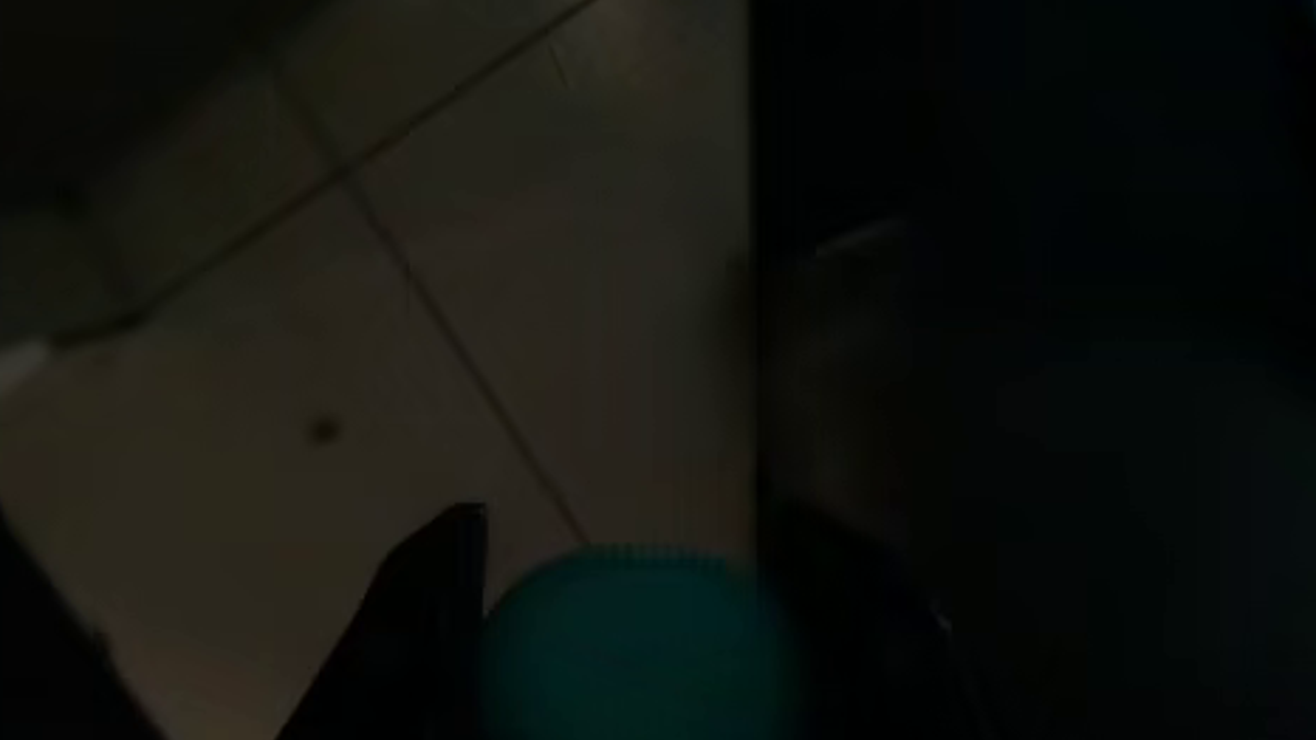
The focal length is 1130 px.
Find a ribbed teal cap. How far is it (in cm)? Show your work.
Location: (642, 676)
Edges: (481, 737), (800, 737)
Size in pixels = 800 - 481 = 319 px
Real size ≈ 2.4 cm
Depth = focal length * real size / size in pixels = 1130 * 2.4 / 319 = 8.5 cm
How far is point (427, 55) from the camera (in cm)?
58.4
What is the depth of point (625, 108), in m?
0.580
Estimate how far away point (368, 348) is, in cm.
62.7
